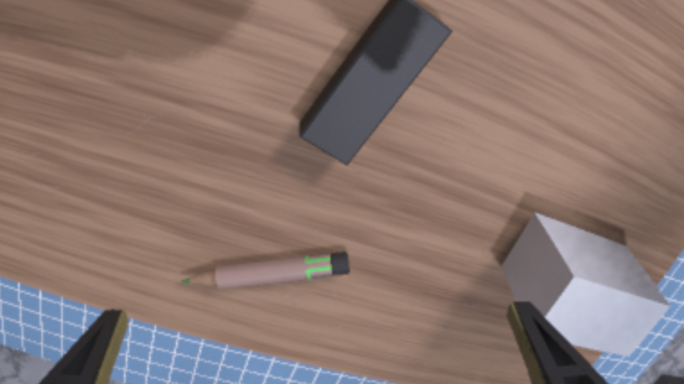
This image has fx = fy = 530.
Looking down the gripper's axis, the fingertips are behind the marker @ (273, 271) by 0.117 m.
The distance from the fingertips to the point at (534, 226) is 0.178 m.
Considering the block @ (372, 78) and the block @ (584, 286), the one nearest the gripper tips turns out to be the block @ (372, 78).
